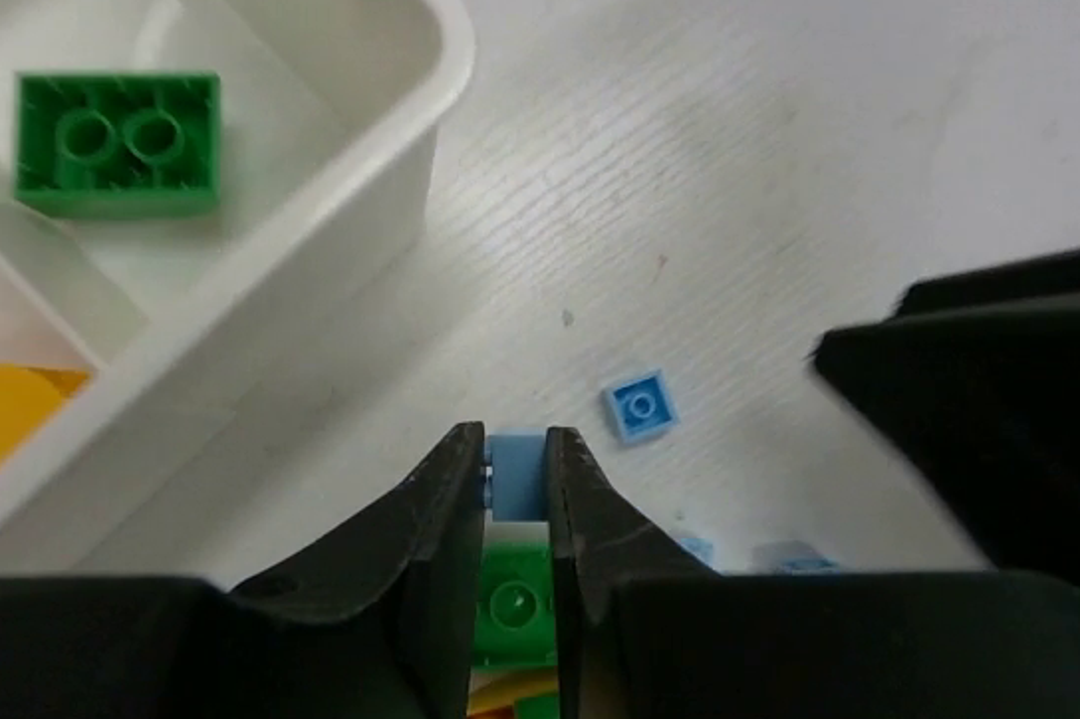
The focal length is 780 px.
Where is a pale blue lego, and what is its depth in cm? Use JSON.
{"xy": [517, 473], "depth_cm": 14.1}
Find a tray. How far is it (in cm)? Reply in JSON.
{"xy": [441, 110], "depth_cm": 13.0}
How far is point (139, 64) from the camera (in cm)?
21.6
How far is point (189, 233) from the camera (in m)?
0.21
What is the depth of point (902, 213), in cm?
23.7
